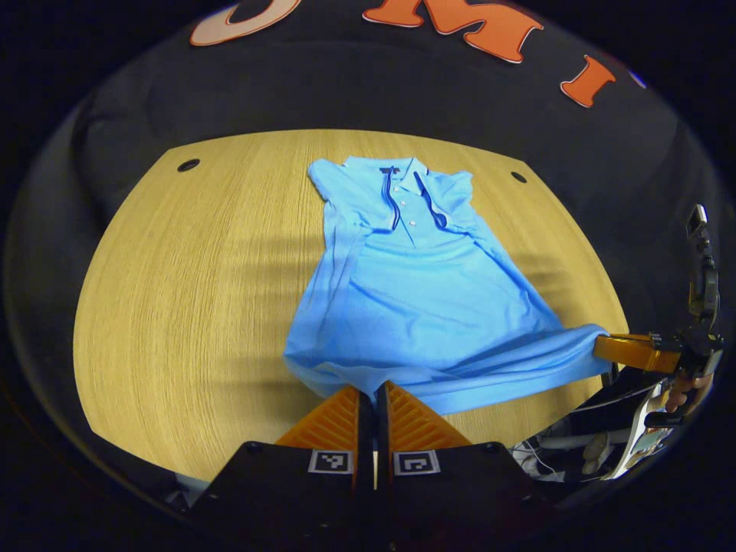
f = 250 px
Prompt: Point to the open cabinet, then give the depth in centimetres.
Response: I'd need a view that shows the open cabinet, and this one doesn't.

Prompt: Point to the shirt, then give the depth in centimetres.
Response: 419,307, 29.7 centimetres

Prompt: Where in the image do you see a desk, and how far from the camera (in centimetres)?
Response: 189,307, 25.2 centimetres

